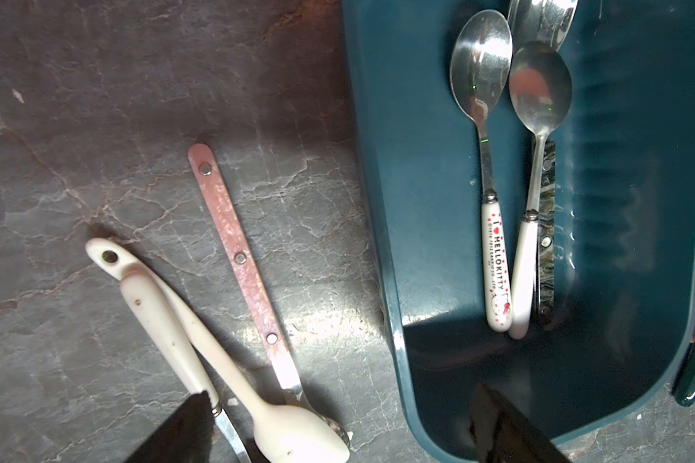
**Question:** Tap the spoons located at (482, 58) on its left side, camera view. Does the spoons located at (482, 58) end up farther or closer, relative to the white spoon located at (294, 433)?
**Answer:** Farther.

**Question:** To tow the spoons located at (482, 58) closer to the centre of the photo, which side of it should the rope be tied to, left or right?
**Answer:** Left.

